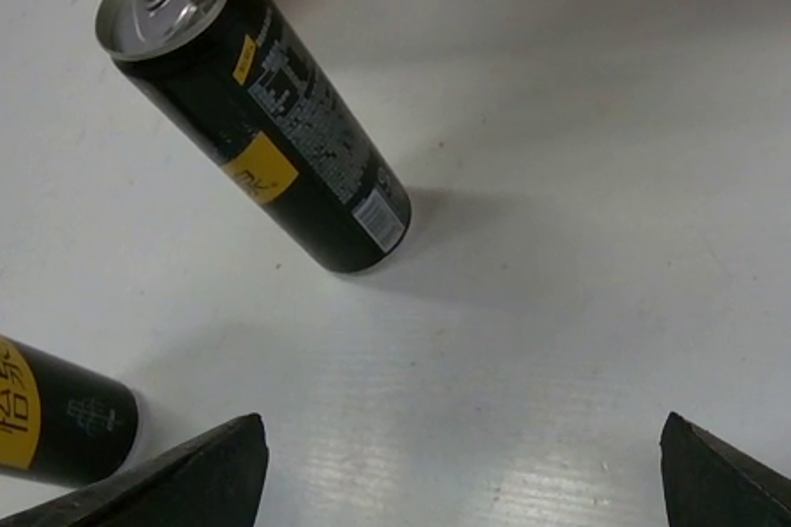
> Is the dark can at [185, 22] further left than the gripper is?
Yes
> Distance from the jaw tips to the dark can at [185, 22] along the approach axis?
13.6 cm ahead.
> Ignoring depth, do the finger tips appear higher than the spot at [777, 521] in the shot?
Yes.
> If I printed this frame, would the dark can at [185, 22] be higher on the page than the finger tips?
Yes.
